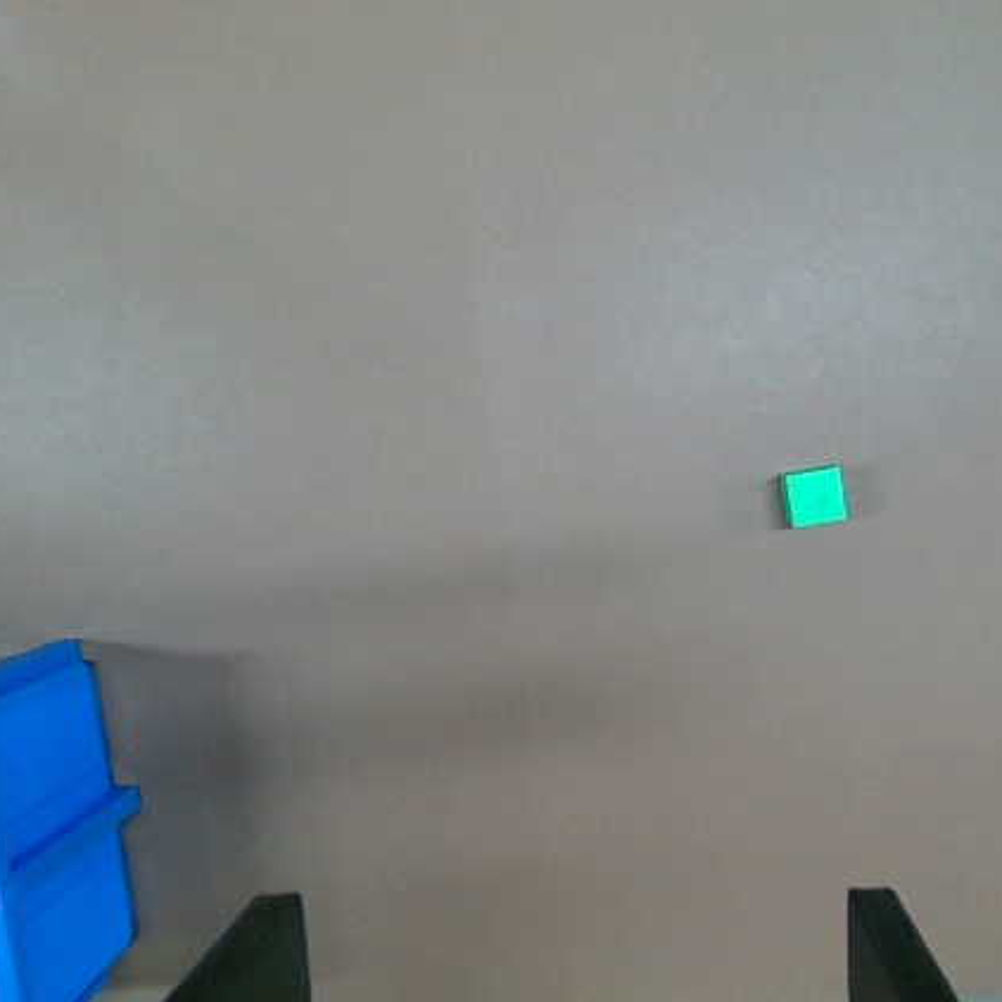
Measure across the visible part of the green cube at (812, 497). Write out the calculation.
True size: about 3.9 cm
Opposite edges: (784, 502), (843, 493)
Size in the image = sqrt((843 - 784)^2 + (502 - 493)^2) = 60 px
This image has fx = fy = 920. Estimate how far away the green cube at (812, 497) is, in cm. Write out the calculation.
Distance = focal length * true size / size in the image = 920 * 3.9 / 60 = 59.8 cm
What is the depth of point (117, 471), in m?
0.650
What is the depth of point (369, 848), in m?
0.693
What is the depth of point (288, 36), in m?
0.598
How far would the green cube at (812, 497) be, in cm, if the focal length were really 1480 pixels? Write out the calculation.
Distance = focal length * true size / size in the image = 1480 * 3.9 / 60 = 96.2 cm
